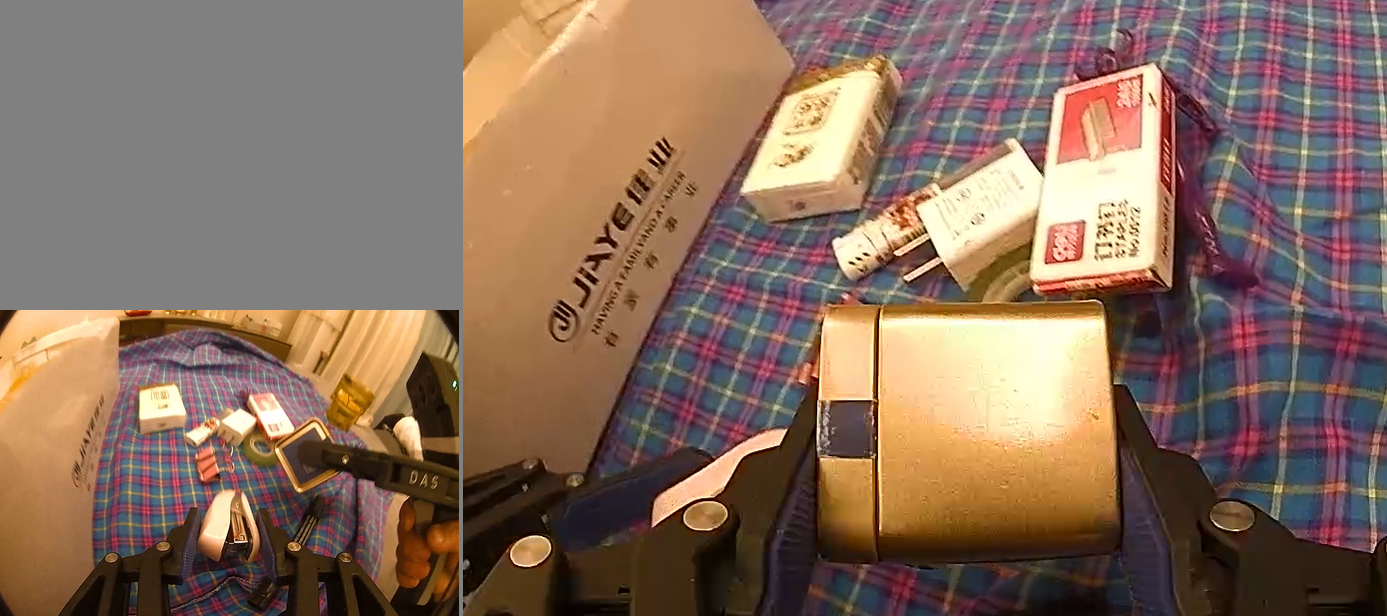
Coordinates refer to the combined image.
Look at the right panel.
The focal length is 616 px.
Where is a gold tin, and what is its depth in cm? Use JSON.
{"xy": [969, 430], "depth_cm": 9.8}
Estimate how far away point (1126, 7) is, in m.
0.255
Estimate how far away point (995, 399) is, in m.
0.100
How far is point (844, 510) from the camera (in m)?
0.091
